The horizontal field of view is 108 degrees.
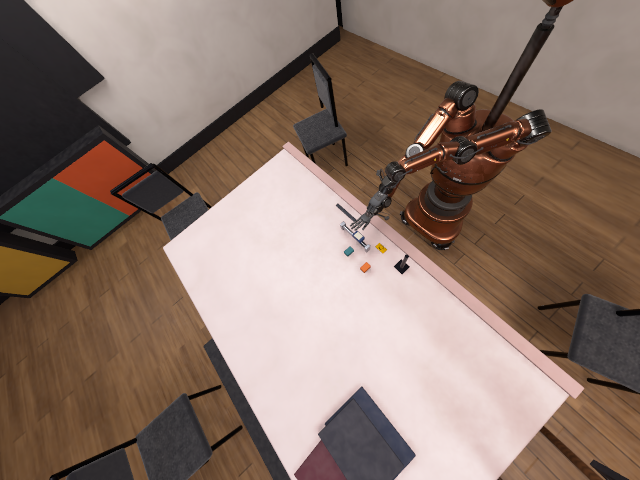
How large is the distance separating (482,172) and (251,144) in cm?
282.1

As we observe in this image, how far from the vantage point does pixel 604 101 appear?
206.7cm

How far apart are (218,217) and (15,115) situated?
210.1cm

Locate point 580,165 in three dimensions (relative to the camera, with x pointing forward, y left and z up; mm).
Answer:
(2218, -2489, 712)

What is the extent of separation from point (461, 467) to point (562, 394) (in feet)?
1.90

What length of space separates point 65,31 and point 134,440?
330.3cm

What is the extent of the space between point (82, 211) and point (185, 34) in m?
2.25

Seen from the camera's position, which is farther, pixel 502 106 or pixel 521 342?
pixel 521 342

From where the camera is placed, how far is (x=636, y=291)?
178.8 centimetres

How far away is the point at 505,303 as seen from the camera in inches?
75.84

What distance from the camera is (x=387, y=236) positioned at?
1507 millimetres

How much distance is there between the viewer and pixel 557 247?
200.2cm

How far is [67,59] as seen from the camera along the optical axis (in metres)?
2.04

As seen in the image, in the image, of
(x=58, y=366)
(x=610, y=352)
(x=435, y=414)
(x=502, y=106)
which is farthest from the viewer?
(x=58, y=366)

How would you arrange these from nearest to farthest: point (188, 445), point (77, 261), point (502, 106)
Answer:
1. point (502, 106)
2. point (188, 445)
3. point (77, 261)

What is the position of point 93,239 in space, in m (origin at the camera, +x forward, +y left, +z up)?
(2.905, 2.835, 0.006)

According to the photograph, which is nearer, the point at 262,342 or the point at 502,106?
the point at 502,106

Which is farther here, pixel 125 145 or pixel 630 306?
pixel 125 145

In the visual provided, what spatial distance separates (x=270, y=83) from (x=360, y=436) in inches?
159.17

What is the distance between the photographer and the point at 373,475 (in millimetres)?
1081

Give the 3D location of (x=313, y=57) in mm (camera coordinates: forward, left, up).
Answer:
(2038, 57, 1602)

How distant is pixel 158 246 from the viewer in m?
2.85

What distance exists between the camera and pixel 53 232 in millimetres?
2577
